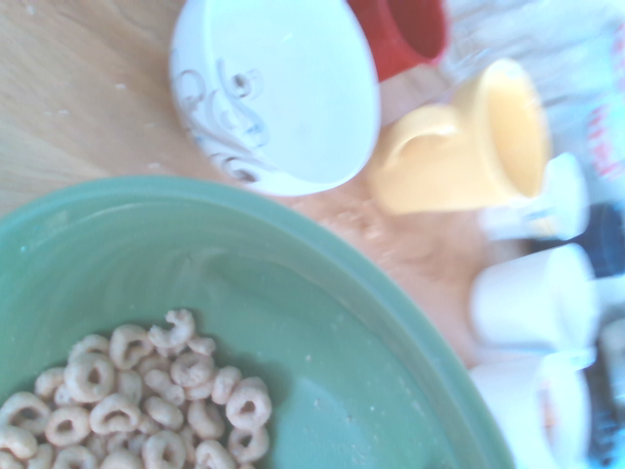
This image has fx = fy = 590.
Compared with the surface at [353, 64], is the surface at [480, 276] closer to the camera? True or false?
false
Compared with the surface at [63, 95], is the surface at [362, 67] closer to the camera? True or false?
false
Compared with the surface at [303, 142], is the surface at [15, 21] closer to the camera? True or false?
true
